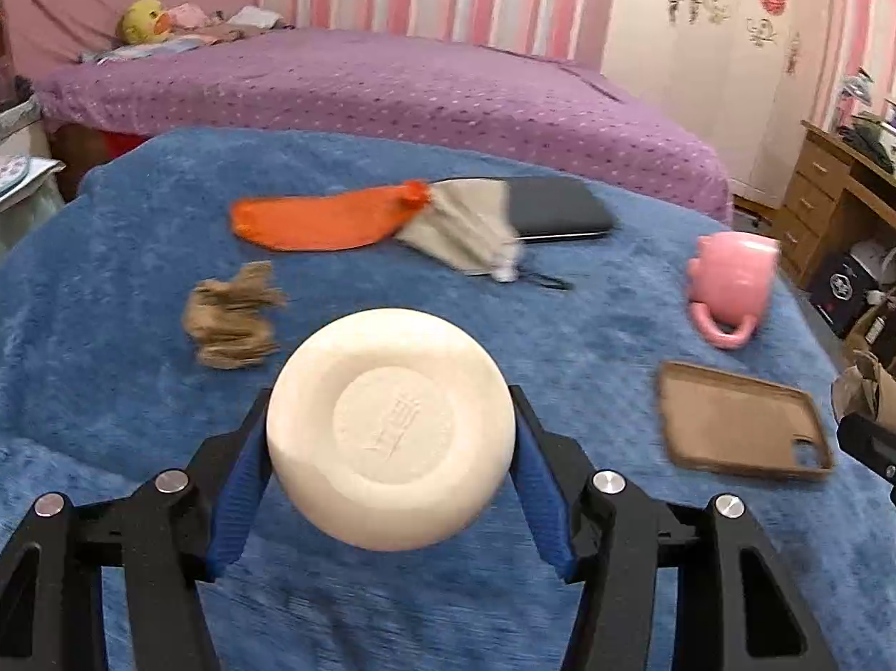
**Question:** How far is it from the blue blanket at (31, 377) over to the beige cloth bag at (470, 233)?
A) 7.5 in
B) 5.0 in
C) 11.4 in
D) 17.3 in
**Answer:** C) 11.4 in

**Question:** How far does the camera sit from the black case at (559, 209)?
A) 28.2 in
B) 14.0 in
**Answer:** B) 14.0 in

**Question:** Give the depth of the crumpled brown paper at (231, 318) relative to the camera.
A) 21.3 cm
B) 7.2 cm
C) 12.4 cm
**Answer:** A) 21.3 cm

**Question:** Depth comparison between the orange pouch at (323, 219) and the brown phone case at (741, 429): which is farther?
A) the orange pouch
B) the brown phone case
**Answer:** A) the orange pouch

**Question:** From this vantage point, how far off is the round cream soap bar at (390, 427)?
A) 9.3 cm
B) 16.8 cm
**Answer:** A) 9.3 cm

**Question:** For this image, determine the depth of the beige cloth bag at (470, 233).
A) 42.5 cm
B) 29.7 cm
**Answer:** B) 29.7 cm

